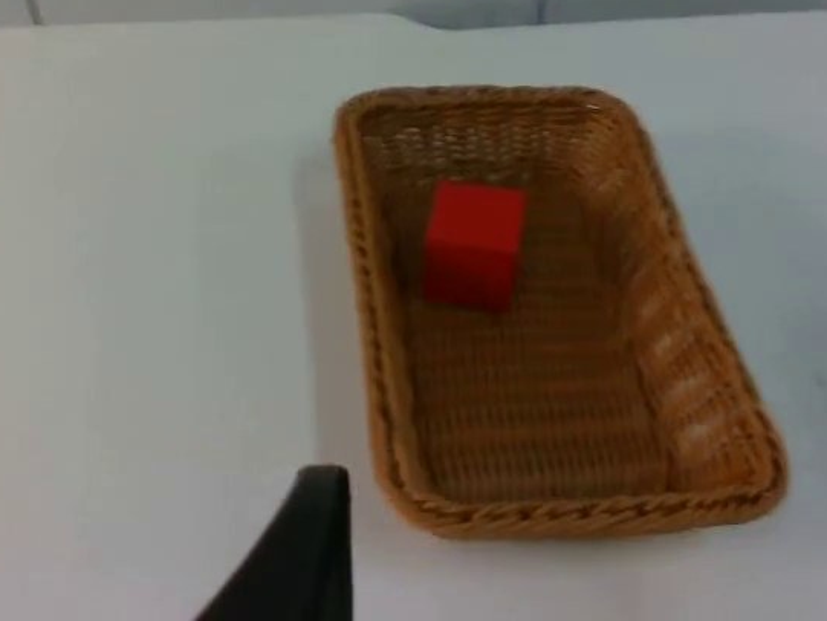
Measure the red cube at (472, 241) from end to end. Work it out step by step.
Real size ≈ 6.6 cm
Edge pixels: (463, 304), (481, 186)
Size in pixels = sqrt((481 - 463)^2 + (304 - 186)^2) = 119 px
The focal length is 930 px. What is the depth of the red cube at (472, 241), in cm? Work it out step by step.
Depth = focal length * real size / size in pixels = 930 * 6.6 / 119 = 51.6 cm
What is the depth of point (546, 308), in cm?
53.8
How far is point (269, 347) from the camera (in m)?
0.52
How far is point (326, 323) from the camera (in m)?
0.54
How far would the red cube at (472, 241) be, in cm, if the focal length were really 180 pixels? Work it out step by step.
Depth = focal length * real size / size in pixels = 180 * 6.6 / 119 = 10.0 cm
